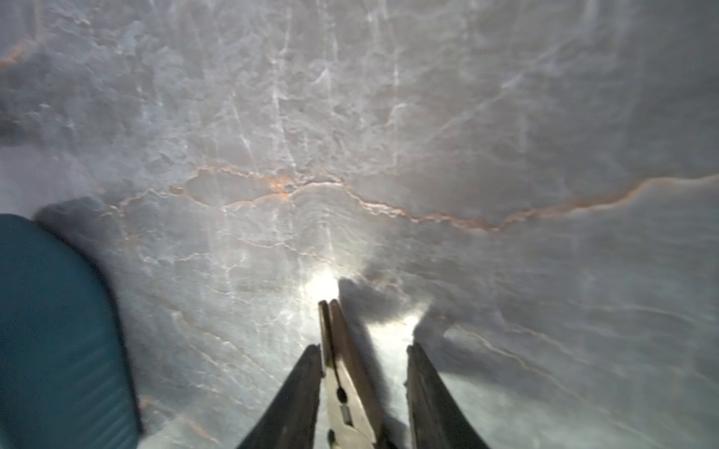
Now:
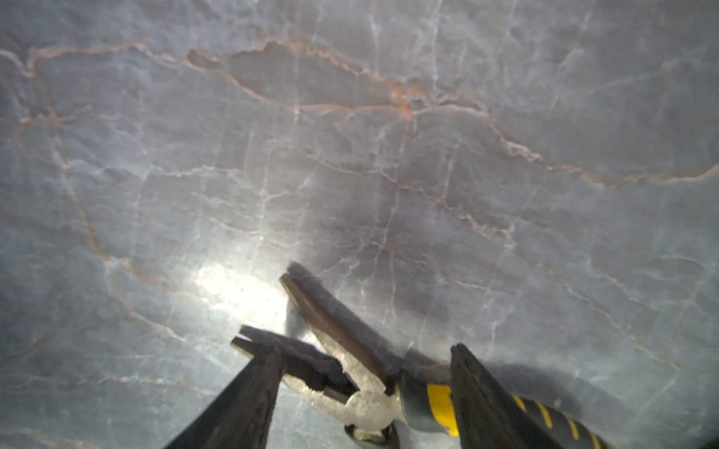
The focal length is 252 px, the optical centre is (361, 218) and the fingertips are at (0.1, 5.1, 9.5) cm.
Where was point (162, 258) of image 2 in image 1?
[193, 311]
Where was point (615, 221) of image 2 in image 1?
[512, 267]
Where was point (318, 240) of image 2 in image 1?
[262, 297]
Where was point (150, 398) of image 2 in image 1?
[212, 400]
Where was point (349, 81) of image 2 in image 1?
[244, 182]
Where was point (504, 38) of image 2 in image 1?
[332, 118]
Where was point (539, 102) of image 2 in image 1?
[381, 162]
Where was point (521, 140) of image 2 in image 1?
[377, 200]
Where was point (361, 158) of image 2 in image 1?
[268, 235]
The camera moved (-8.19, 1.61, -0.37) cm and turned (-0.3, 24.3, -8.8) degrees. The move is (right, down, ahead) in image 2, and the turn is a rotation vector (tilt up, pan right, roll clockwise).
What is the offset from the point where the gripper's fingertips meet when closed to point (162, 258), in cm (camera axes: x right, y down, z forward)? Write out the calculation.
Same point in image 1: (193, 311)
Lens distortion: small
With the camera's turn undone = (193, 311) rotated by (0.3, -24.3, 8.8) degrees = (-66, 310)
Shift in x = -66 - 162 = -228 px
Pixels from centre = -66 - 361 = -427 px
Depth = (focal length × move right - pixels from centre × move ahead) / shift = (252 × (-8.19) - (-427) × (-0.37)) / (-228) = (-2063.88 - 157.99) / (-228) = -2221.87 / (-228) = 9.7 cm
Right of the camera = (x - centre x) × depth / focal length = (162 - 361) × 9.7 / 252 = -7.7 cm
Down from the camera = (y - centre y) × depth / focal length = (258 - 218) × 9.7 / 252 = 1.5 cm
Offset = (right, down, depth) - fingertips = (-7.7, 1.5, 9.7) - (0.1, 5.1, 9.5) = (-7.8, -3.6, 0.2) cm
Would closing now pinch that exact spot? no
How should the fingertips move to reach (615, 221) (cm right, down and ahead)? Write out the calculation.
Same point in image 1: (512, 267)
Lens distortion: small
With the camera's turn undone = (512, 267) rotated by (0.3, -24.3, 8.8) degrees = (383, 271)
Shift in x = 383 - 615 = -232 px
Pixels from centre = 383 - 361 = 22 px
Depth = (focal length × move right - pixels from centre × move ahead) / shift = (252 × (-8.19) - 22 × (-0.37)) / (-232) = (-2063.88 - (-8.14)) / (-232) = -2055.74 / (-232) = 8.9 cm
Right of the camera = (x - centre x) × depth / focal length = (615 - 361) × 8.9 / 252 = 9.0 cm
Down from the camera = (y - centre y) × depth / focal length = (221 - 218) × 8.9 / 252 = 0.1 cm
Offset = (right, down, depth) - fingertips = (9.0, 0.1, 8.9) - (0.1, 5.1, 9.5) = (8.9, -5.0, -0.6) cm
Would closing now pinch that exact spot? no
